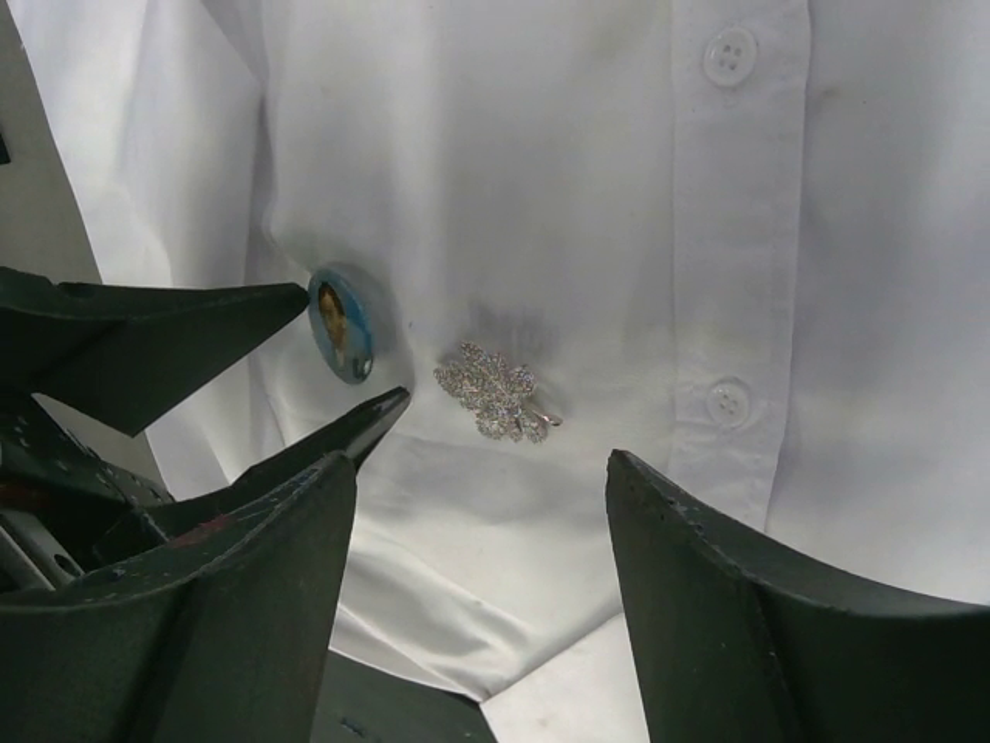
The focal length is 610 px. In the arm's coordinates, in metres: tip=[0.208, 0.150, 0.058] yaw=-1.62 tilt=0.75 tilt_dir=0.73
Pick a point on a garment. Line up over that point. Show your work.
Garment: at (730, 262)
Going straight down, the gripper lands at: (561, 400)
Gap right in the picture ≈ 0.043 m
Gap up in the picture ≈ 0.047 m
Picture right, in the arm's axes = (cos(yaw), sin(yaw)) = (cos(-1.62), sin(-1.62)) = (-0.049, -0.999)
Picture up, in the arm's axes = (-sin(yaw), cos(yaw)) = (0.999, -0.049)
Move = gap right × picture right + gap up × picture up = 0.043 × (-0.049, -0.999) + 0.047 × (0.999, -0.049) = (0.045, -0.045) m
Goal = tip + move = (0.208, 0.150) + (0.045, -0.045) = (0.253, 0.105) m
Length of the move = √(0.045² + (-0.045)²) = 0.064 m
Lined up already (within 0.02 m)? 0.064 ≥ 0.02, so no
